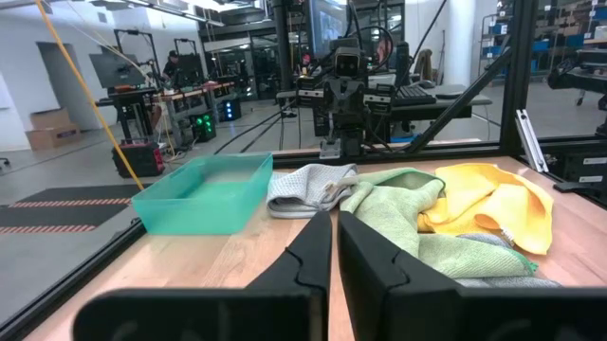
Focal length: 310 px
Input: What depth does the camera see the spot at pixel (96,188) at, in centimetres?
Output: 345.7 cm.
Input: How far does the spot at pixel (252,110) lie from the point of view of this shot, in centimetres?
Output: 523.5 cm.
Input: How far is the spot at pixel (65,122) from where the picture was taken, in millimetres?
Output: 5209 mm.
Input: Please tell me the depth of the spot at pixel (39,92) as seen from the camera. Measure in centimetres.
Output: 497.8 cm.
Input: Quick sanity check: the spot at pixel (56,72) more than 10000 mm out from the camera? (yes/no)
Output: No.
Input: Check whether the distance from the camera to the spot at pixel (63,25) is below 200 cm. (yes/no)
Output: No.
